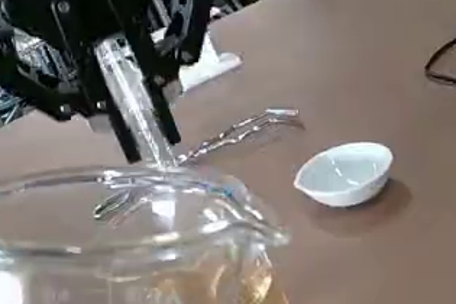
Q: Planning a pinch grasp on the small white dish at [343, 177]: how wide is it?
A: 6.5 centimeters.
